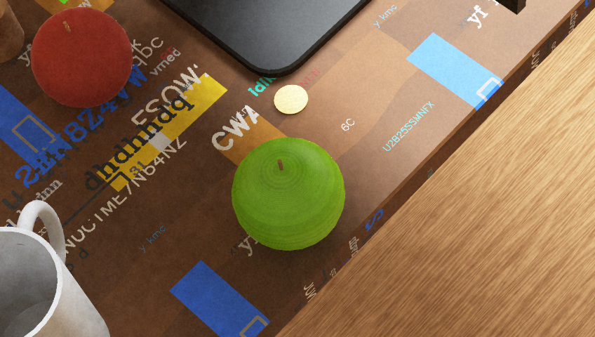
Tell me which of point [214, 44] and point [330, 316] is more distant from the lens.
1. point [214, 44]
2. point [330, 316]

2

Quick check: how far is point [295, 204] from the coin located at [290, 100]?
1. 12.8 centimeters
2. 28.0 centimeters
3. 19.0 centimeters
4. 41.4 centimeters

1

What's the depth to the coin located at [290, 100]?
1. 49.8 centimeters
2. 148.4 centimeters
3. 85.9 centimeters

3

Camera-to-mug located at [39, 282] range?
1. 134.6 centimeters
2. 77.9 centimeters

2

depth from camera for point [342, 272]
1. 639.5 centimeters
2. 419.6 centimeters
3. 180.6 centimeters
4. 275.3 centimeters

3

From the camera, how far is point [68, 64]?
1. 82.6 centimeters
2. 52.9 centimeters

1

